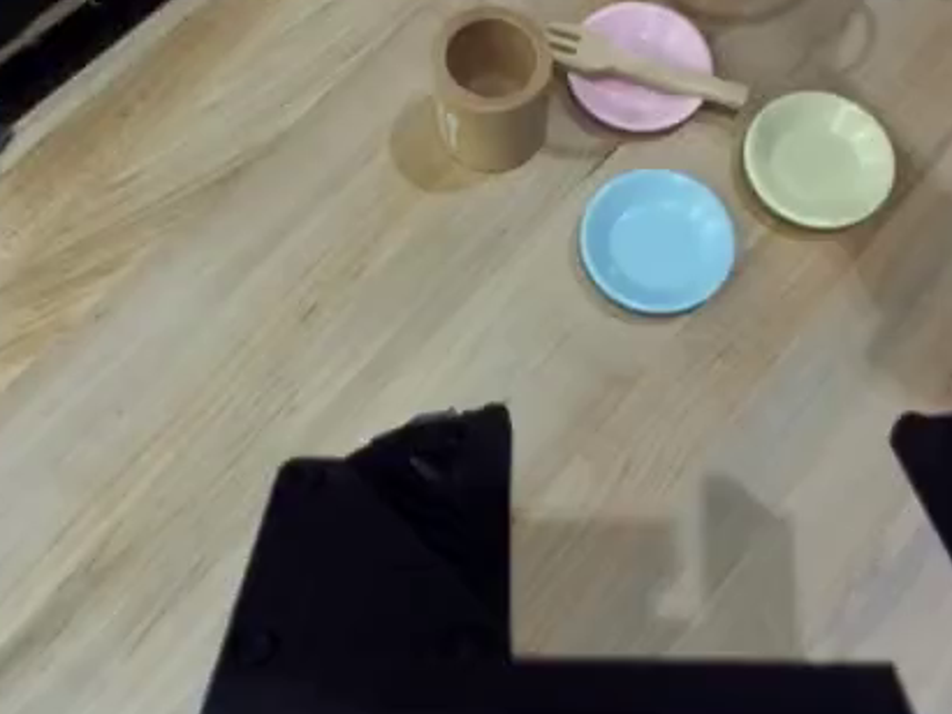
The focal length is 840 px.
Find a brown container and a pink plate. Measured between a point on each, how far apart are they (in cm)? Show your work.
Brown container: pixel (492, 61), depth ≈ 42.3 cm
Pink plate: pixel (652, 31), depth ≈ 46.3 cm
Offset in the image plane ≈ 9.2 cm
Depth offset = 46.3 - 42.3 = 4.0 cm
Total distance = √(offset in the image plane² + depth offset²) = √(9.2² + 4.0²) = 10.0 cm
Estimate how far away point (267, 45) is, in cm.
46.3
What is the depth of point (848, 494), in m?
0.407
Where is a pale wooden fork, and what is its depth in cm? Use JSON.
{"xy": [584, 52], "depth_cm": 44.9}
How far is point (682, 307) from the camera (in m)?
0.418
